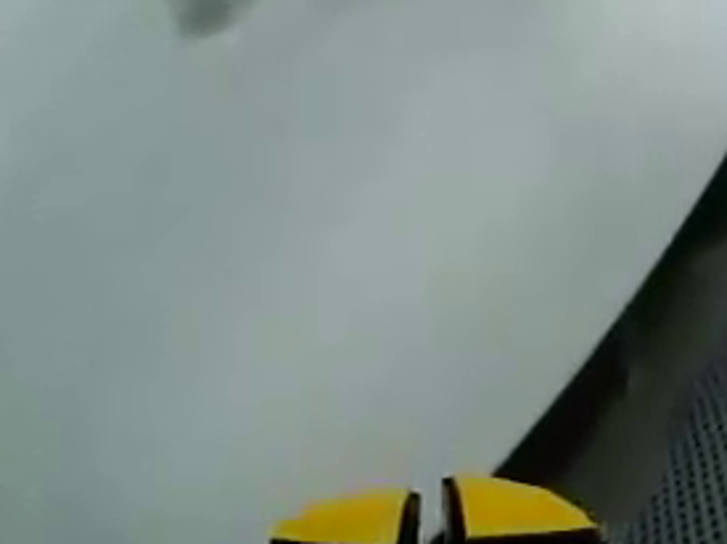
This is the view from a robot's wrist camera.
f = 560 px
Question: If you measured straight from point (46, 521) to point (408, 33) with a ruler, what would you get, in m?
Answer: 0.244 m

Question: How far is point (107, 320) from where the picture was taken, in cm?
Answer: 18.6 cm

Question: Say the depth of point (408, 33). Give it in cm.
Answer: 23.4 cm

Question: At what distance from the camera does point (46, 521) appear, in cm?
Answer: 15.4 cm

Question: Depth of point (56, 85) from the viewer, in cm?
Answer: 25.9 cm

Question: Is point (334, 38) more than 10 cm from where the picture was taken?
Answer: yes

